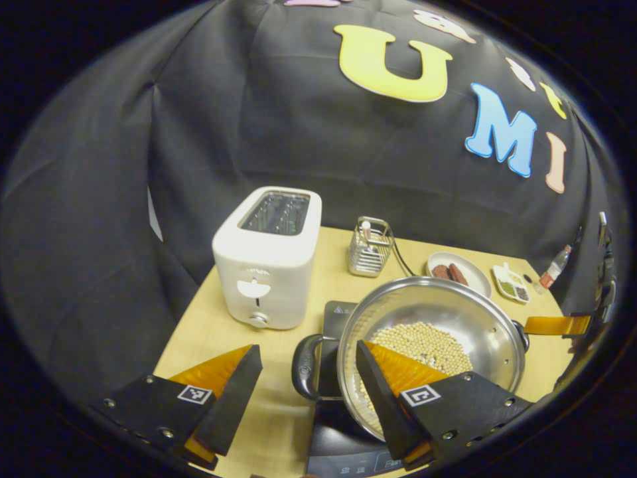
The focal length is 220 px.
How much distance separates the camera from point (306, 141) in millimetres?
362

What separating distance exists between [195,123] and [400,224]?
1.673 ft

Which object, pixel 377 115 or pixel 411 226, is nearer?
pixel 377 115

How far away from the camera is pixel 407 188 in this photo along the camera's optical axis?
41.1 centimetres

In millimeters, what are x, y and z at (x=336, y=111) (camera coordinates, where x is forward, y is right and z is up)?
(327, 35, 268)

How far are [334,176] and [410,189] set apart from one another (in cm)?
16.4

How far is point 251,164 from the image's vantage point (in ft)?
1.268

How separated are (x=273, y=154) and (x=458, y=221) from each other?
0.453m

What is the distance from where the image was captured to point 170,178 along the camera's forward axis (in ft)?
1.180

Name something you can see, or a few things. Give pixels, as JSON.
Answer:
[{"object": "white toaster", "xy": [267, 259]}, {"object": "wire basket", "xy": [369, 247]}, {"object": "black induction cooktop", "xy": [342, 311]}, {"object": "steel pot", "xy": [478, 318]}]

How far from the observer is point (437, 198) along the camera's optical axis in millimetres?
417

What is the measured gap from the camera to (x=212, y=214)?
41.8cm

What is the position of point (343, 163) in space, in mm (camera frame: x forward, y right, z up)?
(387, 49, 166)

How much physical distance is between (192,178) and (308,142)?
25.5 centimetres

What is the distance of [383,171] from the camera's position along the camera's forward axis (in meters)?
0.393

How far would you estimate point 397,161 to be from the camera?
382 millimetres
